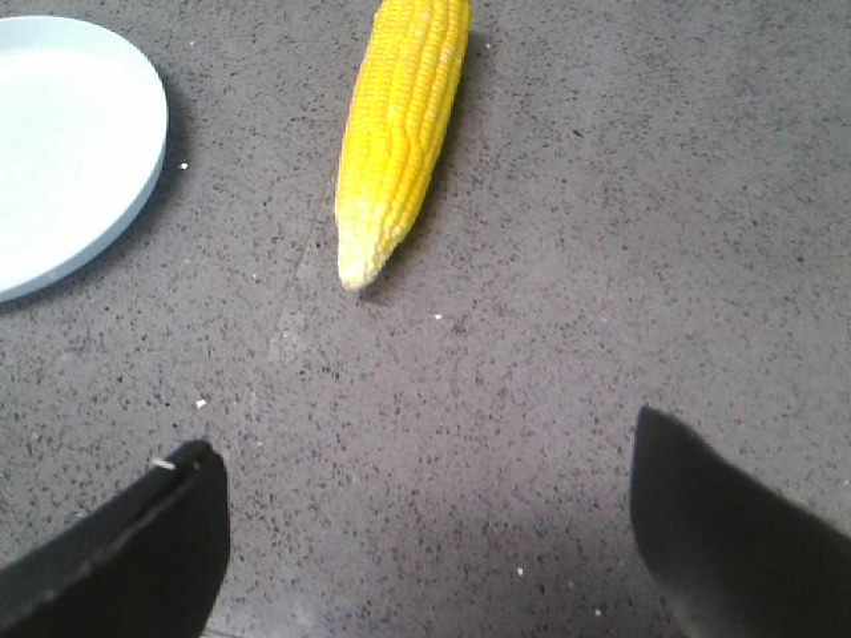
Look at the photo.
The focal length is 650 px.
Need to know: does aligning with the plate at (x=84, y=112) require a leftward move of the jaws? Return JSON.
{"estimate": true}
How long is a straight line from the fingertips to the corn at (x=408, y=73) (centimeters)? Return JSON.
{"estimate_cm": 24.7}
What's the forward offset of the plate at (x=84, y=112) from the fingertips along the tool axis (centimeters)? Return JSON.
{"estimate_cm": 27.3}
